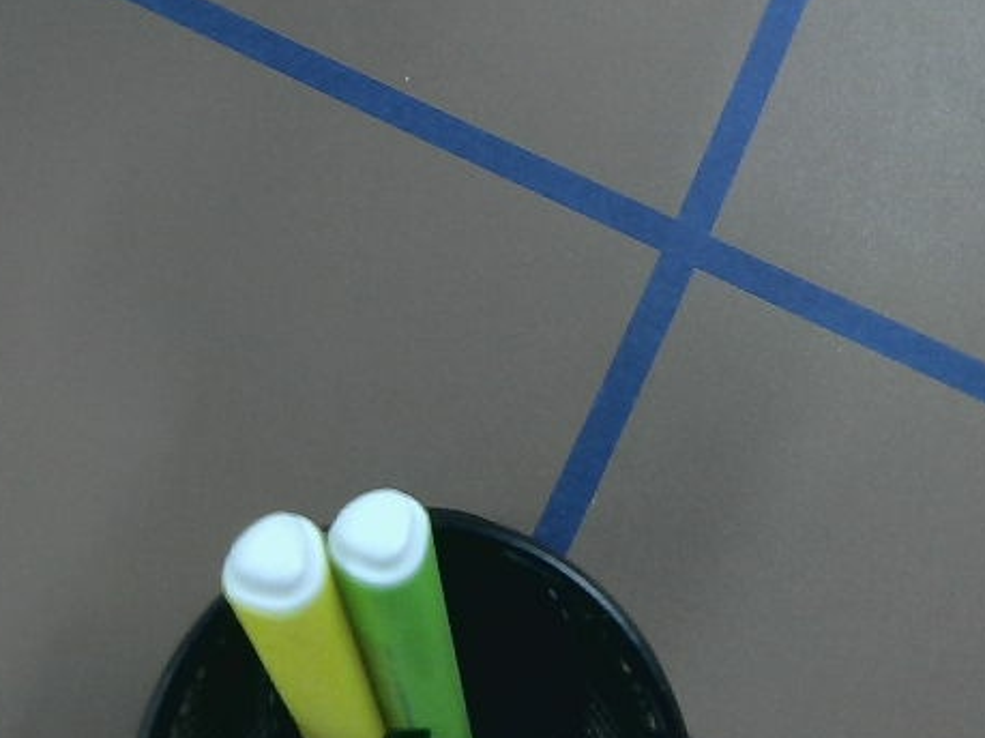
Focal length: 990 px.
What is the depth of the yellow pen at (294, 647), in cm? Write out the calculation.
Physical size ≈ 1.5 cm
Edges: (261, 658), (351, 629)
Size in pixels = √((351 - 261)² + (658 - 629)²) = 95 px
Distance = focal length × physical size / size in pixels = 990 × 1.5 / 95 = 15.6 cm
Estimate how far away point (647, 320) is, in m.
0.267
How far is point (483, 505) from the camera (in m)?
0.257
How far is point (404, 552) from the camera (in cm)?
15.5
